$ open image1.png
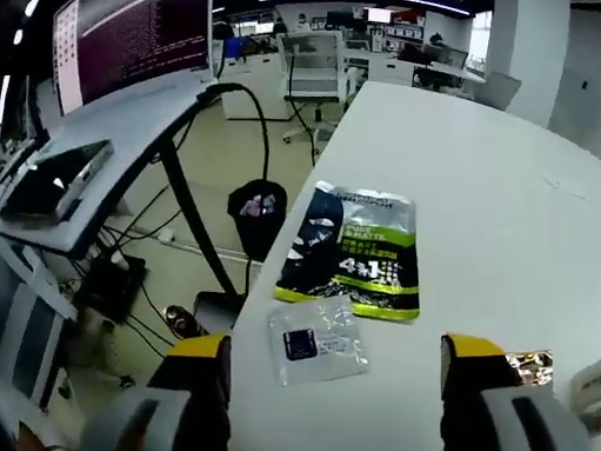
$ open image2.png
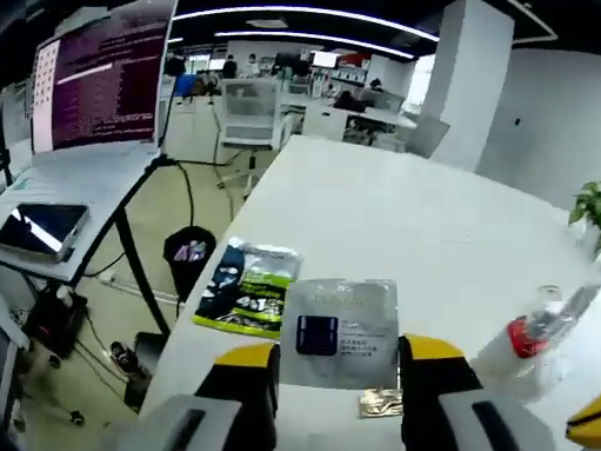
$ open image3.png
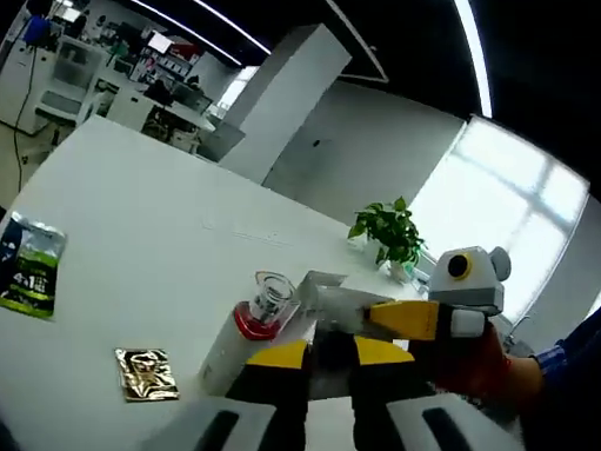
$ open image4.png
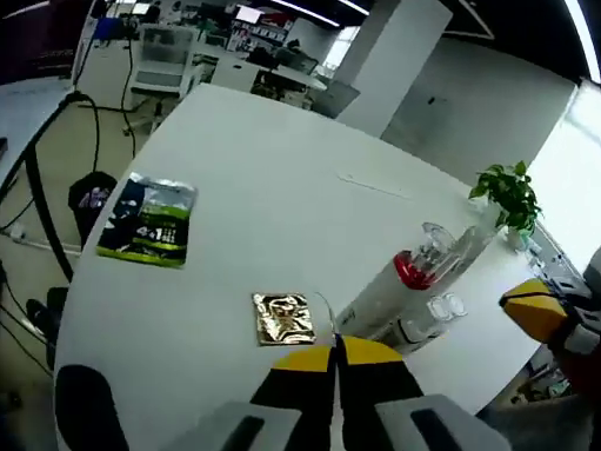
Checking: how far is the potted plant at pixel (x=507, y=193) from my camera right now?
0.819 m
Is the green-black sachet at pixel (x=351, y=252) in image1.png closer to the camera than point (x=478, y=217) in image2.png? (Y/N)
Y
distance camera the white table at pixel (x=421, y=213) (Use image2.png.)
0.556 m
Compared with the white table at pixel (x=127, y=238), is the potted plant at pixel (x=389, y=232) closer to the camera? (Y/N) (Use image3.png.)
N
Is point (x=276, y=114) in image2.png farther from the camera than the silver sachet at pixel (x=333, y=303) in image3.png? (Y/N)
Y
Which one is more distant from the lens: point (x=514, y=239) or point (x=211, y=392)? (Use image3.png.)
point (x=514, y=239)
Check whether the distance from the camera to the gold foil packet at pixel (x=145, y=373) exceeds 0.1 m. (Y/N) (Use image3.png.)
Y
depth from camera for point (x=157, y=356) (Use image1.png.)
0.832 m
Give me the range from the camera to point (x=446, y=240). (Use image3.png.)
2.309 m
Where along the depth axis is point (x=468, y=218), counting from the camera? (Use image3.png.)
2.197 m
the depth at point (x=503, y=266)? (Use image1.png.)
0.191 m
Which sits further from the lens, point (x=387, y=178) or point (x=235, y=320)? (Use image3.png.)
point (x=387, y=178)
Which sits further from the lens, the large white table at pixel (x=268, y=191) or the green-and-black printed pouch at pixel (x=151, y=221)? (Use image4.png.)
the large white table
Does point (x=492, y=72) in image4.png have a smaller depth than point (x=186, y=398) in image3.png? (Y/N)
N
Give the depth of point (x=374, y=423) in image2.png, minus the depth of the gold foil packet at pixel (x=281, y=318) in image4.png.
-0.081 m
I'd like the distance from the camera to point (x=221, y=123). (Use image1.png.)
2.657 m
